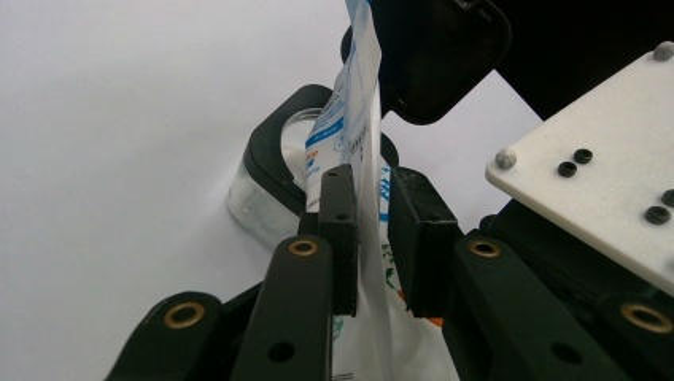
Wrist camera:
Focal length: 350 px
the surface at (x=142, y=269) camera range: 198 millimeters
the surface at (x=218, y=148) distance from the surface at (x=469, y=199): 238 millimeters
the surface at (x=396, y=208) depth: 96 millimeters
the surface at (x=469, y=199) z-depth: 340 millimeters
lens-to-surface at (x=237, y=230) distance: 231 millimeters
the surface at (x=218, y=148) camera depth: 250 millimeters
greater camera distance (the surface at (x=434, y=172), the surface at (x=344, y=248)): The surface at (x=434, y=172)
